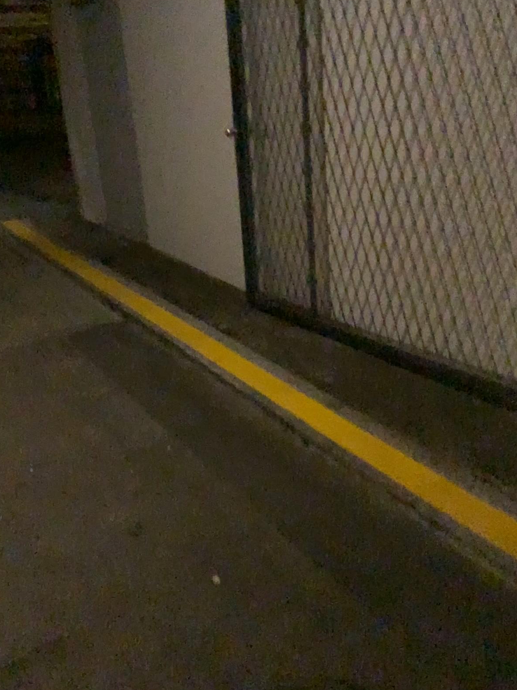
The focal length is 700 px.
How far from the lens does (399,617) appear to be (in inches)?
78.0

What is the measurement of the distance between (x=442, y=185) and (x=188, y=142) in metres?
2.47

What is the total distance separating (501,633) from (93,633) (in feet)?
3.69

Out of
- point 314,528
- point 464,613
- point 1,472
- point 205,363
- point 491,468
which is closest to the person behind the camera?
point 464,613

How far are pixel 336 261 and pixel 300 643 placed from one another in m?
2.19

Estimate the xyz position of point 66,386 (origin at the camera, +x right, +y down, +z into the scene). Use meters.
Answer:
(-0.99, 0.21, 3.61)

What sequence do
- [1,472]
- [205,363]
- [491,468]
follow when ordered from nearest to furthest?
1. [491,468]
2. [1,472]
3. [205,363]

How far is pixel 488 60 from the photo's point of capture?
2.60 m

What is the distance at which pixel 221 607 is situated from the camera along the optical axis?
81.4 inches

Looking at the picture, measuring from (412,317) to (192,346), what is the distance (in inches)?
49.7

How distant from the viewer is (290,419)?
3063 millimetres

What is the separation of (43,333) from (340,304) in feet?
6.16

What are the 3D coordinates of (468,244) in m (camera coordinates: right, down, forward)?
(0.88, -0.42, 2.91)

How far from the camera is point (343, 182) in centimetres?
350

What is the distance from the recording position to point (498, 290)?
2.84 meters

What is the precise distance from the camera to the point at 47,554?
235 cm

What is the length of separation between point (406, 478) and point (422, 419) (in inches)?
18.6

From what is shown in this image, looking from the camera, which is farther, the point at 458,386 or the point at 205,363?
the point at 205,363

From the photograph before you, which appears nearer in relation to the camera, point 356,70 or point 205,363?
point 356,70

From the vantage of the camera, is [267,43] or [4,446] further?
[267,43]

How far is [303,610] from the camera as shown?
2031 mm

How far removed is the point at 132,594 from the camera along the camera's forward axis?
2145mm

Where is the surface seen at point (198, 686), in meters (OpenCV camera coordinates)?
(-0.15, 0.87, 1.81)
